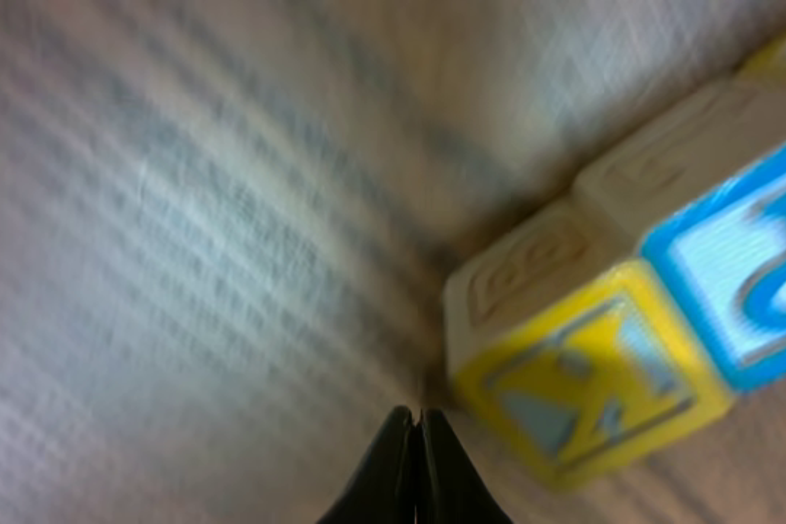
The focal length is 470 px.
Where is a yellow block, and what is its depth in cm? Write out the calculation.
Pixel: (594, 384)
Endpoints: (508, 442), (687, 327)
Size in the image = sqrt((687 - 508)^2 + (442 - 327)^2) = 213 px
Physical size ≈ 3.0 cm
Depth = focal length * physical size / size in the image = 470 * 3.0 / 213 = 6.6 cm
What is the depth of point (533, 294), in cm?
6.8
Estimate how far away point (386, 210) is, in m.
0.088
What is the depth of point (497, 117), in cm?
8.1
